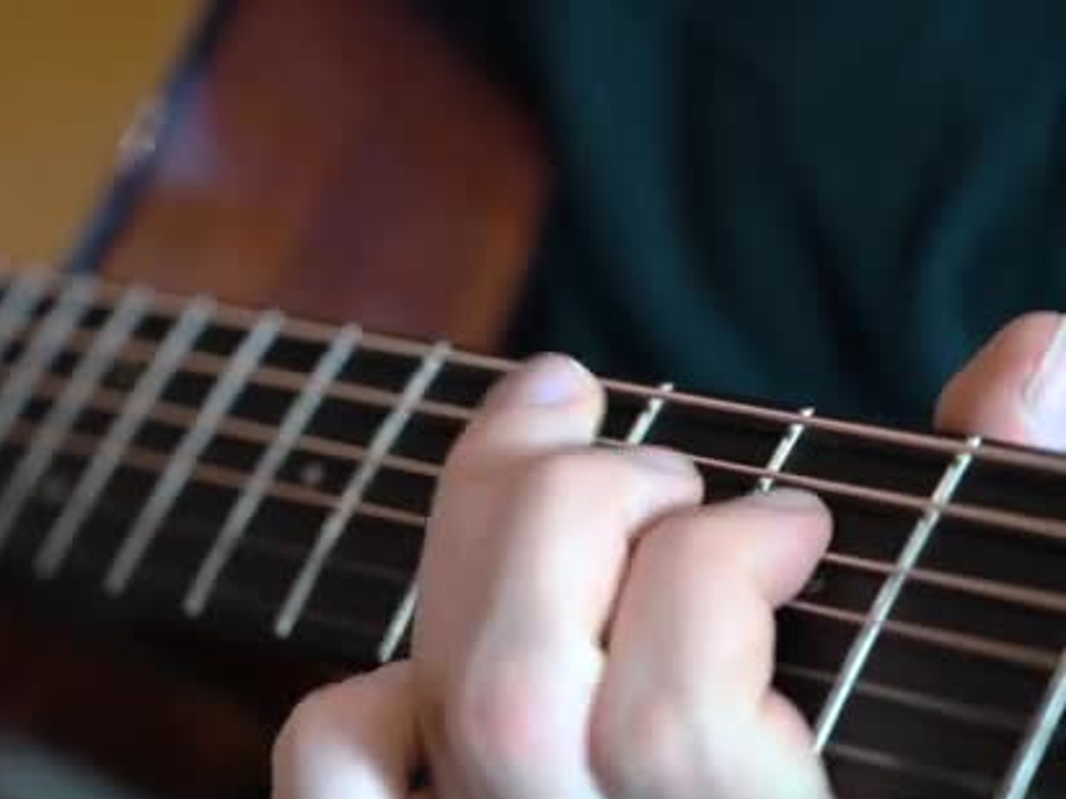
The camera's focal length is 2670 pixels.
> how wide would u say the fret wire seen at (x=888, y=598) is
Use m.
Approx. 0.003 meters
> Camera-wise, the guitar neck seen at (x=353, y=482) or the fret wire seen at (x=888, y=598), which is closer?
The fret wire
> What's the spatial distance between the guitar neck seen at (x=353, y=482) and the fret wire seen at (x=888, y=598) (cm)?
Approx. 10.8 centimeters
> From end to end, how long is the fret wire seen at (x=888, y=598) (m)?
Approx. 0.047 meters
